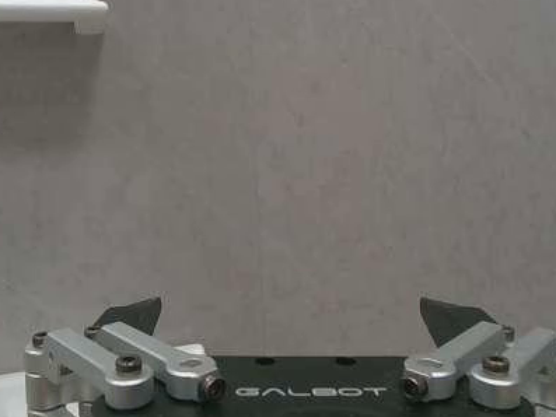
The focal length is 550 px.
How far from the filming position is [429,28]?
2.215 feet

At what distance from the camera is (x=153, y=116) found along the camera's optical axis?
1.932ft

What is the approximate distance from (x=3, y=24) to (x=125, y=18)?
0.394 feet

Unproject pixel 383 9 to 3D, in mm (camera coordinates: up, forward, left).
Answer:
(242, 651, -127)

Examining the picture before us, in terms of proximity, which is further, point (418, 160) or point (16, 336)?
point (418, 160)

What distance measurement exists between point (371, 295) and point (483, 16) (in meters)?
0.392

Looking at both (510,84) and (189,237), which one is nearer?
(189,237)

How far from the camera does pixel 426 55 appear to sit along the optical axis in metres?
0.680

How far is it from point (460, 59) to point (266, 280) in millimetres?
376

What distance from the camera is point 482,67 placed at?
2.326 ft

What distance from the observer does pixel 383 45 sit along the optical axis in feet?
2.164

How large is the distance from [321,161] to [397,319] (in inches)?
9.61

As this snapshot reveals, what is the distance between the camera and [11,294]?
0.577 metres

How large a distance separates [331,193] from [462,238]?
207mm

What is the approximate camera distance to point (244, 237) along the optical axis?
0.652 m

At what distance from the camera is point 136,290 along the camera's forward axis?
2.041 ft

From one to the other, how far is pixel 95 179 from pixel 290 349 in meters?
0.322

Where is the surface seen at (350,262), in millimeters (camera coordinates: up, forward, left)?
(-69, 703, -92)

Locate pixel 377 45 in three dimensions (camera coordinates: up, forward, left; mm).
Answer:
(199, 657, -120)

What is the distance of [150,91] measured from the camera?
0.583 meters

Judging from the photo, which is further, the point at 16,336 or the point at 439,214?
the point at 439,214
